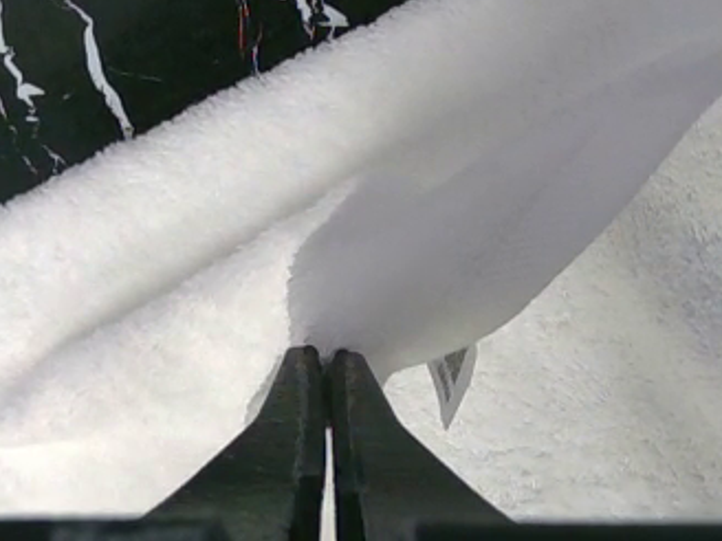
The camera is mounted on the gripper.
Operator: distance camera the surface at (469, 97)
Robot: approximately 0.258 metres
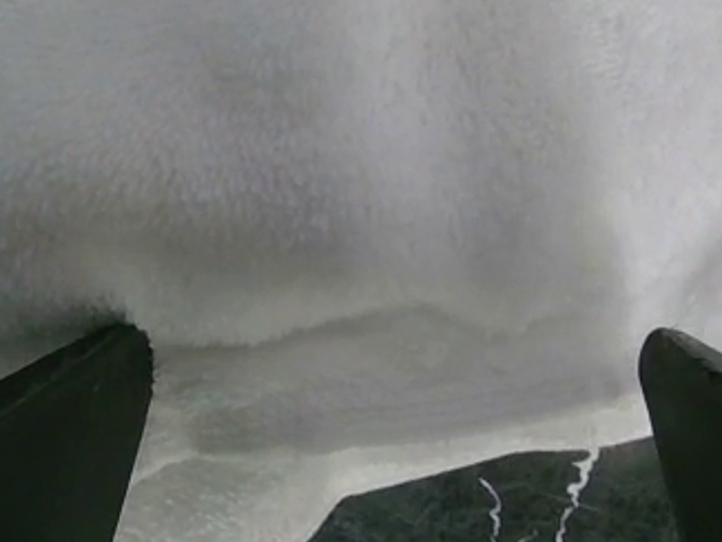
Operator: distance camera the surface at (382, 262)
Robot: approximately 0.159 metres
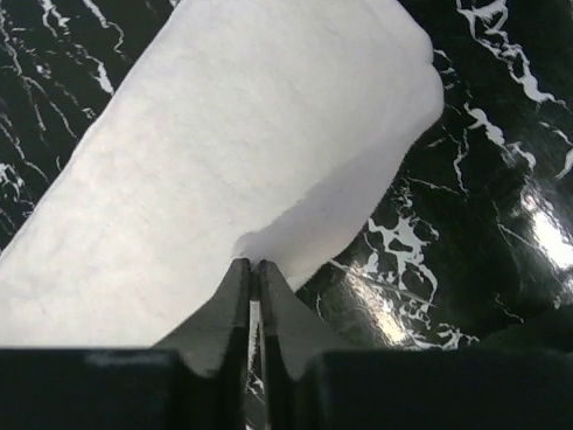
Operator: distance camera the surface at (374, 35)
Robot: approximately 0.264 metres
